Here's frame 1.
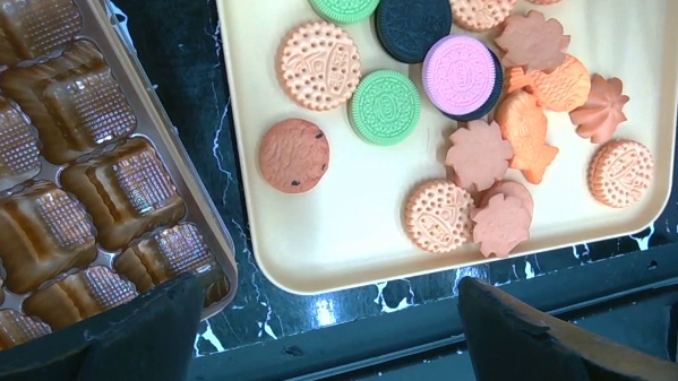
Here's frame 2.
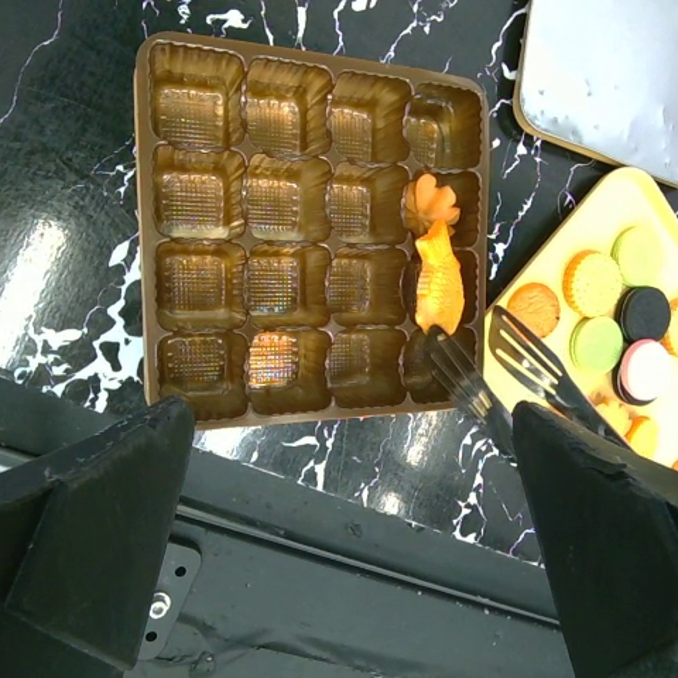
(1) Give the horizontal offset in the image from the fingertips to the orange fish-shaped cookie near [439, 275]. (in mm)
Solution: right: 42
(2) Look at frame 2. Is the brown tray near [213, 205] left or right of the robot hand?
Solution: left
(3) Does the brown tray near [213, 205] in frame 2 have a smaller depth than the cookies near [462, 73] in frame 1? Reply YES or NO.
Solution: NO
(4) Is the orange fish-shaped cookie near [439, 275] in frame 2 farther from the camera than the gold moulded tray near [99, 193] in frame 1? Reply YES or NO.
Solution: YES
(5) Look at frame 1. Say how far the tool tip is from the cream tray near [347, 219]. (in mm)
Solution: 132
